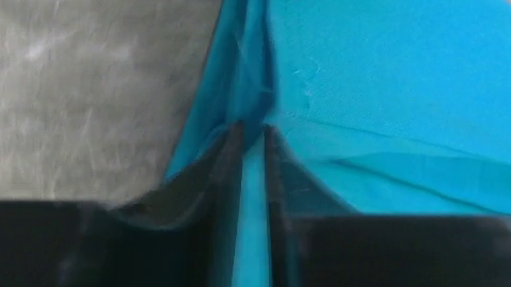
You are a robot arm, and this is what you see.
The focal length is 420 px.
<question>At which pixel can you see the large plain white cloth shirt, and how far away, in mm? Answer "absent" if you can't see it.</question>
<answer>absent</answer>
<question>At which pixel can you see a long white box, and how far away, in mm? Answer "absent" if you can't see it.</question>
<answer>absent</answer>
